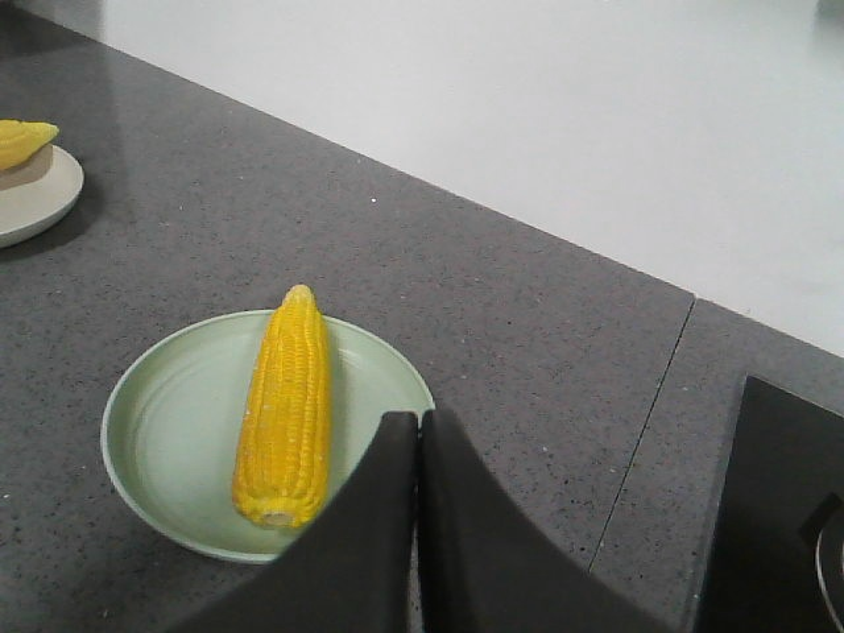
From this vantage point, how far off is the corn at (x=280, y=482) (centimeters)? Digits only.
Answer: 34
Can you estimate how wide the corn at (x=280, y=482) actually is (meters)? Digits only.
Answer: 0.05
